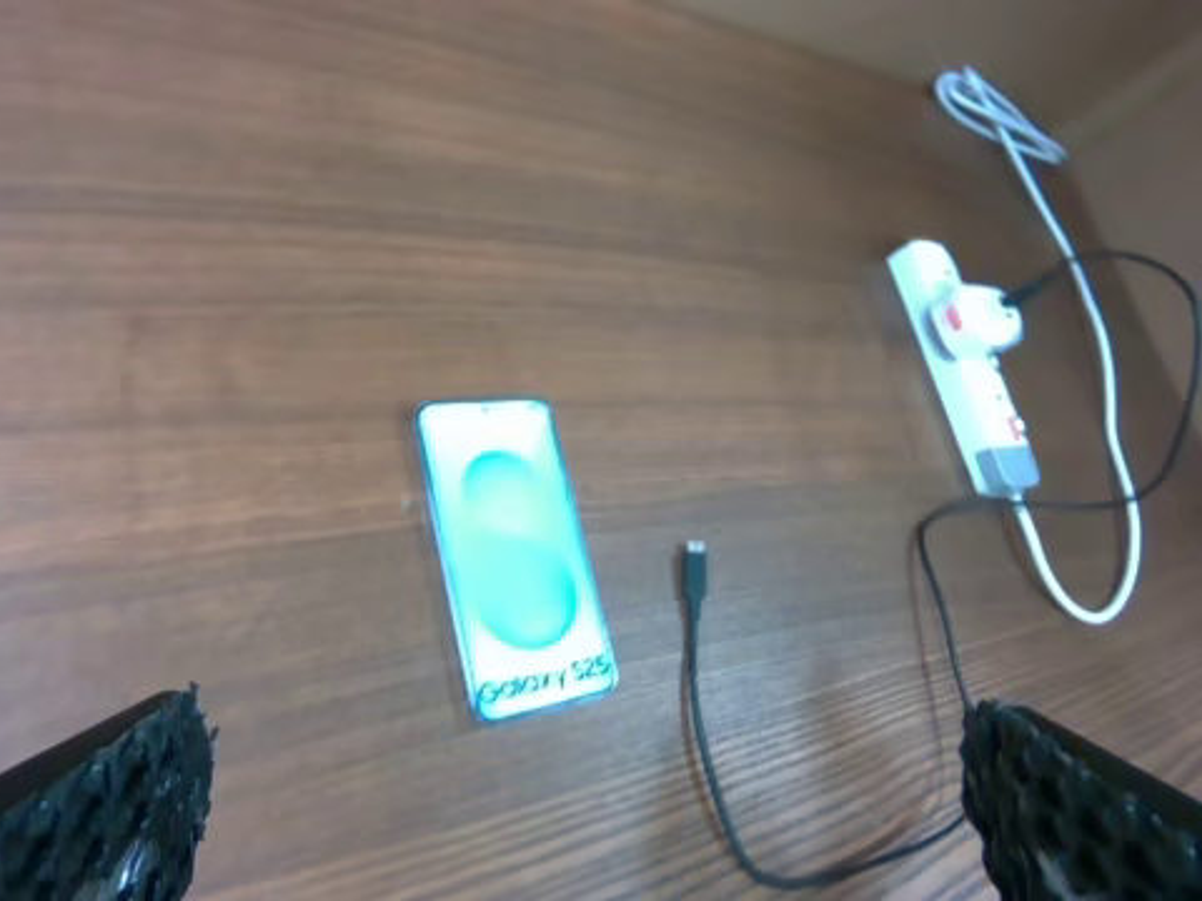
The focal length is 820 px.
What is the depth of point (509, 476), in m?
0.384
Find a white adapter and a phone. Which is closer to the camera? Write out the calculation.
White adapter: at (965, 324), depth ≈ 58.2 cm
Phone: at (509, 534), depth ≈ 37.3 cm
Compare the depths: 37.3 < 58.2
Closer: phone
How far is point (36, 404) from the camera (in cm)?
30.0
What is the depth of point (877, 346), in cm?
59.5
